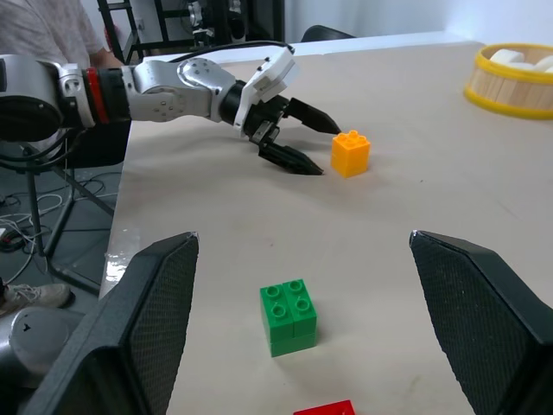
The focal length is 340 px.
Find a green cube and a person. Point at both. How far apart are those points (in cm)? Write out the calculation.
Green cube: at (290, 316), depth ≈ 21.2 cm
Person: at (43, 25), depth ≈ 82.1 cm
Offset across the image ≈ 76.9 cm
Depth offset = 82.1 − 21.2 = 60.9 cm
Distance = √(offset across the image² + depth offset²) = √(76.9² + 60.9²) = 98.1 cm
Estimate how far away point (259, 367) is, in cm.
21.7
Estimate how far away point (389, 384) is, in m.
0.206
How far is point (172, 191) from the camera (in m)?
0.373
